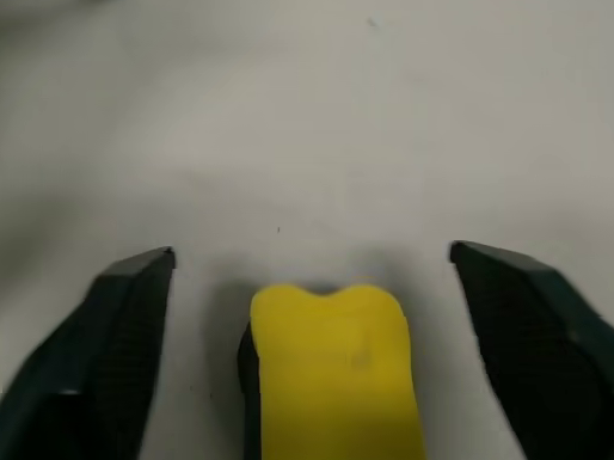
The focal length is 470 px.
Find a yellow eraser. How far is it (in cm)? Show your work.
Pixel: (332, 382)
Opposite edges: (245, 399), (415, 393)
Span in pixels = √((415 − 245)² + (399 − 393)²) = 170 px
Actual span ≈ 3.6 cm
Depth = focal length × actual span / span in pixels = 470 × 3.6 / 170 = 10.0 cm
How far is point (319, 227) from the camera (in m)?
0.140
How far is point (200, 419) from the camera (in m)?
0.109
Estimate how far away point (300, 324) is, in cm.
10.1
